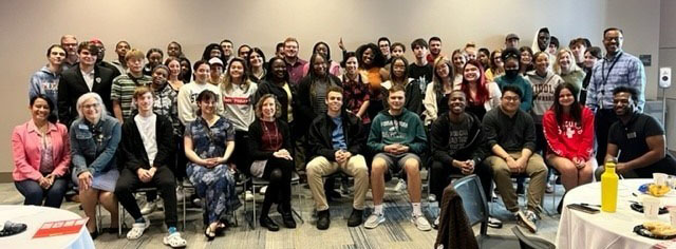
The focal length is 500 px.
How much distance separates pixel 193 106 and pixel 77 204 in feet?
5.55

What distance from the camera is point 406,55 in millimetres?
6512

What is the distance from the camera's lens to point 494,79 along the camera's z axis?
495 centimetres

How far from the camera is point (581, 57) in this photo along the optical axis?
19.3ft

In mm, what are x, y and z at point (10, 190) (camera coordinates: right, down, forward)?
(-3660, 737, 5629)

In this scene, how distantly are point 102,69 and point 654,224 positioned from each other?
4.39 meters

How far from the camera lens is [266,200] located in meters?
4.13

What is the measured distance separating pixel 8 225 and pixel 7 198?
3.70m

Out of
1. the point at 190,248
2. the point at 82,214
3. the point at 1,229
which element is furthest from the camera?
the point at 82,214

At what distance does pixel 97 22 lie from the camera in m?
6.06

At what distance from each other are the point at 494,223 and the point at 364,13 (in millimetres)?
3390

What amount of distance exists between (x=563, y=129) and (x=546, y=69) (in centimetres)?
84

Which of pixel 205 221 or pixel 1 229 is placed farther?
pixel 205 221

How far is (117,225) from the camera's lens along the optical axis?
407 cm

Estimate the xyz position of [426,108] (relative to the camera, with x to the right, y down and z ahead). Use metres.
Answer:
(0.82, -0.15, 4.71)

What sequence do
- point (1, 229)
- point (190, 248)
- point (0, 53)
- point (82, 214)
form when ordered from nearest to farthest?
point (1, 229) < point (190, 248) < point (82, 214) < point (0, 53)

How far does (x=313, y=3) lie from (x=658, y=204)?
4.93 m

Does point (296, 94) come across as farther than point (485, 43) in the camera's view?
No

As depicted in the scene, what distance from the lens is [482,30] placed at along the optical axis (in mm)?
6648

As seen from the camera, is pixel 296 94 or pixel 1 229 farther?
pixel 296 94

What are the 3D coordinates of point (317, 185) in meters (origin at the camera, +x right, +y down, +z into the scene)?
(-0.17, 0.50, 4.16)

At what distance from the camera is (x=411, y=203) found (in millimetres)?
4344

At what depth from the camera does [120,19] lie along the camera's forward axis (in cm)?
609
